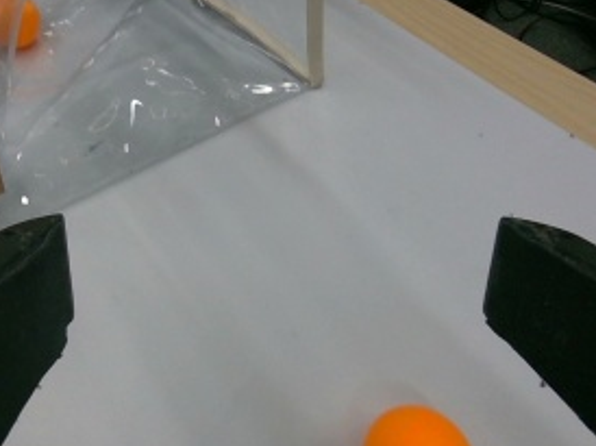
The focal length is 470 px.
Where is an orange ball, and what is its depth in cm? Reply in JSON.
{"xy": [414, 442], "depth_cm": 16.5}
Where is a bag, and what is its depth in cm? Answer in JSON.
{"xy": [70, 66], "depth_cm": 35.3}
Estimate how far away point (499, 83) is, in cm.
36.8
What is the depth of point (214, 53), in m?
0.363
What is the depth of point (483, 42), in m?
0.403
